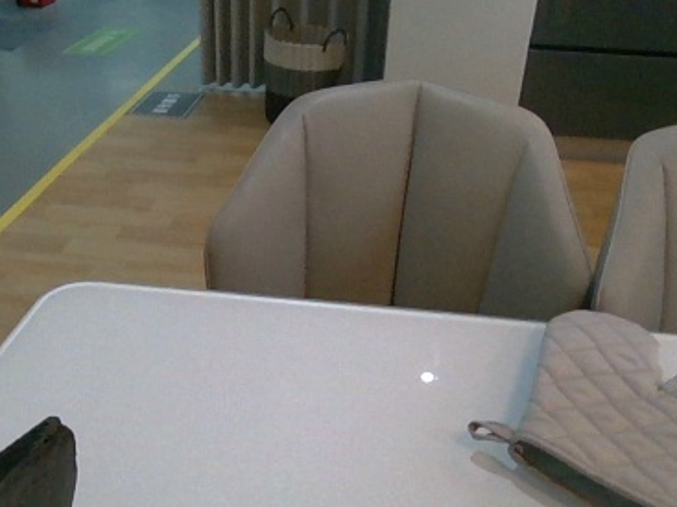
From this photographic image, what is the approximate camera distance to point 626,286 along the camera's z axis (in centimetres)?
83.5

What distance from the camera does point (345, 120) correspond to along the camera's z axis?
86.5 centimetres

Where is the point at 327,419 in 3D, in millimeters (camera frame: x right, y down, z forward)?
(-10, 145, 637)

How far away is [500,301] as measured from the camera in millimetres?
881

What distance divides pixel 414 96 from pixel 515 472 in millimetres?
457

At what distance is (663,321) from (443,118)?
1.165 feet

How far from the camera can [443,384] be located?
69.2 cm

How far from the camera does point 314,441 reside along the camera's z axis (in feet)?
2.001

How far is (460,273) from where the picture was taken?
88.8 cm

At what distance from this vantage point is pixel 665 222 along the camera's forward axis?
0.860 m

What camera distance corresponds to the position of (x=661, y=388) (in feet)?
2.176

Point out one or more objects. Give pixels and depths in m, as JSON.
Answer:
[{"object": "oven mitt", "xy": [613, 412], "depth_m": 0.616}]

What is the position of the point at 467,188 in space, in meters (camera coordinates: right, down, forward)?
(0.148, -0.073, 0.862)

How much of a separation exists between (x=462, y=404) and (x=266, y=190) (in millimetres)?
345

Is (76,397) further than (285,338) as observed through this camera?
No

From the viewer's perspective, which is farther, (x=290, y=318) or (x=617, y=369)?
(x=290, y=318)

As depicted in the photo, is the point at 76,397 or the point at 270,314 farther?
the point at 270,314

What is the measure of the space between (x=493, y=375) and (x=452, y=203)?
235mm
